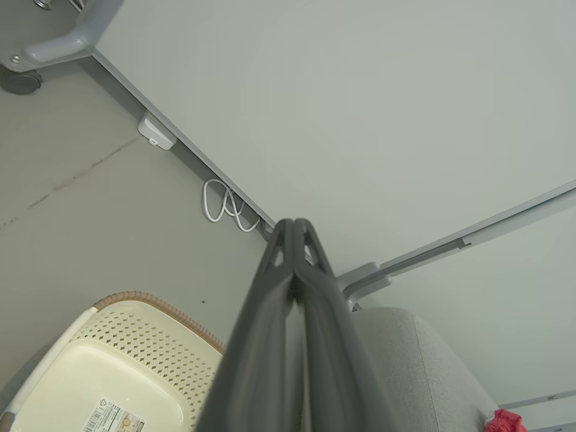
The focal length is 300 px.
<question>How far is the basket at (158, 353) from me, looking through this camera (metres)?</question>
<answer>0.469</answer>
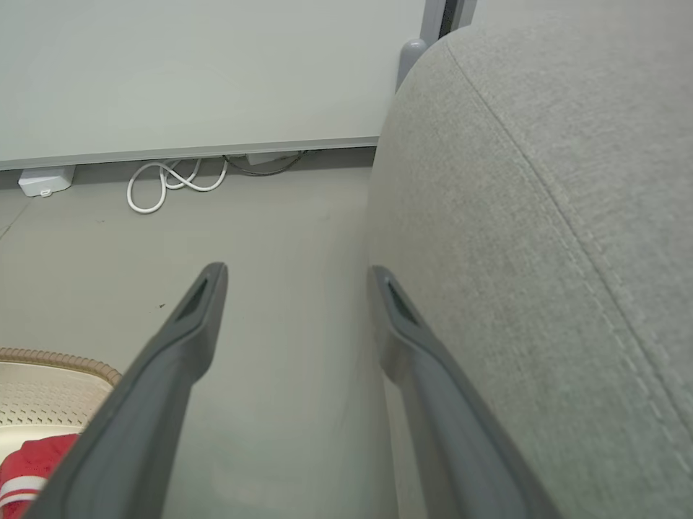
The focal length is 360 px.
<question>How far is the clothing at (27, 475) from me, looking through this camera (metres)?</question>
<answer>0.244</answer>
